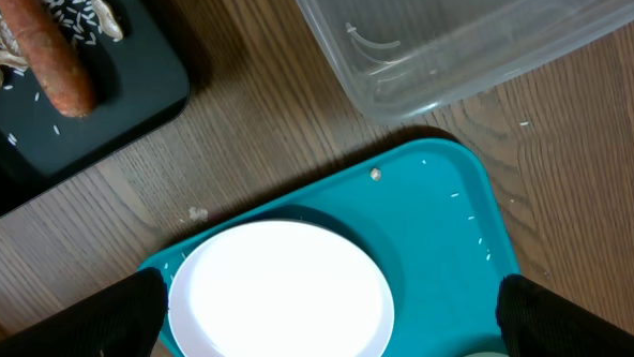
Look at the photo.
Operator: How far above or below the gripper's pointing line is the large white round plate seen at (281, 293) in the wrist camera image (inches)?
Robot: down 6.2 inches
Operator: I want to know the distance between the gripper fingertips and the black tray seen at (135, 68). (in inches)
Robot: 8.7 inches
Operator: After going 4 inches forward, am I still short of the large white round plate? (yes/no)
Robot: yes
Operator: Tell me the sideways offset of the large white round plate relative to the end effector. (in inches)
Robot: left 1.8 inches
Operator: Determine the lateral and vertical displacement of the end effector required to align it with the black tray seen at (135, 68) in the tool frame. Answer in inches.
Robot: left 5.4 inches, up 1.1 inches
